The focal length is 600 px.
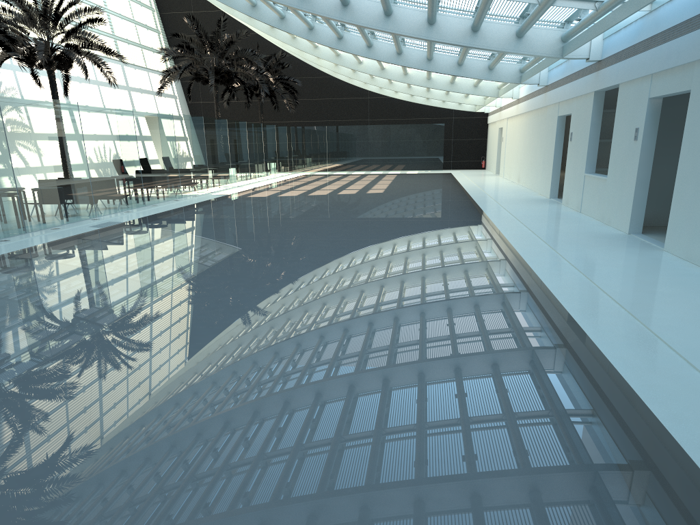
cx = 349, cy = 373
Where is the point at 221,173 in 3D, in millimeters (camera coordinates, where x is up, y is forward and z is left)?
(8085, 24078, 5178)

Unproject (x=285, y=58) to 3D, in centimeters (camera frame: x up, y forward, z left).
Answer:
(1904, 3603, 391)

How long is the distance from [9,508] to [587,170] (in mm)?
14183

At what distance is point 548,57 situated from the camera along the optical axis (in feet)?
42.5

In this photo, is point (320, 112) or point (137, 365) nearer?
point (137, 365)

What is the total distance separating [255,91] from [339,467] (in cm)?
3517

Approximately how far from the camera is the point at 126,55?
3073 centimetres

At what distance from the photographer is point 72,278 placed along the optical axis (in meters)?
8.20

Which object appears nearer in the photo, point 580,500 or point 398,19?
point 580,500

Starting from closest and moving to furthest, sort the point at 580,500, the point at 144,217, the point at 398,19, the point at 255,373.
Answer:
the point at 580,500
the point at 255,373
the point at 398,19
the point at 144,217

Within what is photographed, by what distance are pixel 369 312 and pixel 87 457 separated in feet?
11.6

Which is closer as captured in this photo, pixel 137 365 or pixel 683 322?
pixel 137 365

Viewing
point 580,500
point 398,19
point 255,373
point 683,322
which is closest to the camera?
point 580,500

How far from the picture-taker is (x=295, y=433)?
12.1 feet

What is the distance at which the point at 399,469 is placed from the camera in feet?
10.7

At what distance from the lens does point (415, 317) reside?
6085mm

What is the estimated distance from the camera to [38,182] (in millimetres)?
12668

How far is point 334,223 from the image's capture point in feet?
44.2

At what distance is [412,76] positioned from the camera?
79.5 feet

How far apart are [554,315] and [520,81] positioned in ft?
50.4

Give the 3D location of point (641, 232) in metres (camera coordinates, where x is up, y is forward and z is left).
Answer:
(2.56, 10.83, -5.30)

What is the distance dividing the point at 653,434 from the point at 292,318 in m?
3.63

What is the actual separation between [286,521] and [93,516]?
944 millimetres
